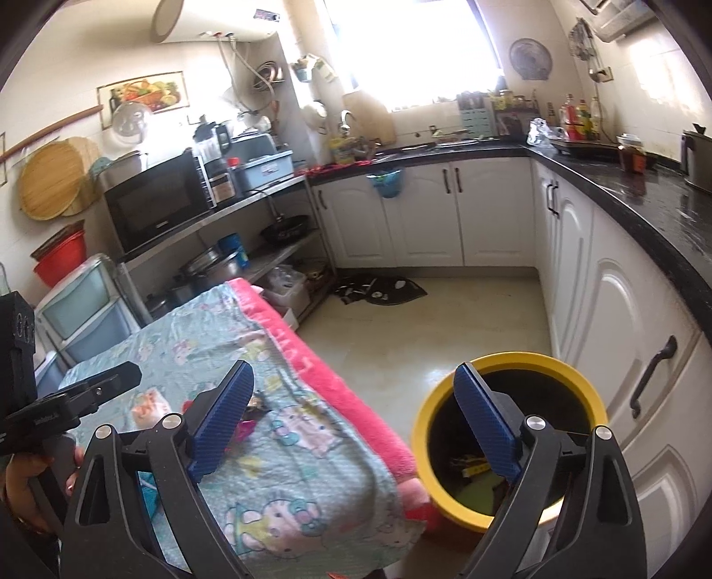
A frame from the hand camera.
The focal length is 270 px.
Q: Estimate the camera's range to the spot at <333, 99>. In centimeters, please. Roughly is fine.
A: Close to 169 cm.
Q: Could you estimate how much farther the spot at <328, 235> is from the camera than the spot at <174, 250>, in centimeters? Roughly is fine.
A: by 53 cm
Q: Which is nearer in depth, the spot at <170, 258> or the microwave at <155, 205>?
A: The closer one is the microwave at <155, 205>.
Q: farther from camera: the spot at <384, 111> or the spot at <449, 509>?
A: I think the spot at <384, 111>.
